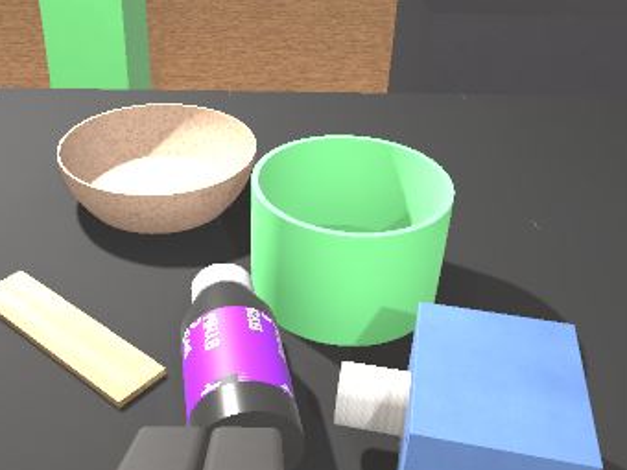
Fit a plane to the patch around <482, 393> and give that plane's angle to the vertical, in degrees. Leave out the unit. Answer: 90
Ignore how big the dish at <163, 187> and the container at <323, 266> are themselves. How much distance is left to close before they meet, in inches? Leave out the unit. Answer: 1.2
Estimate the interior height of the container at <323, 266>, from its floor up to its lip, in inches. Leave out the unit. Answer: 2.2
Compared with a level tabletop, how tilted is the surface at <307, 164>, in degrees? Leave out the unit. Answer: 90
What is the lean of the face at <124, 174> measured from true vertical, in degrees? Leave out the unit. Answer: 89
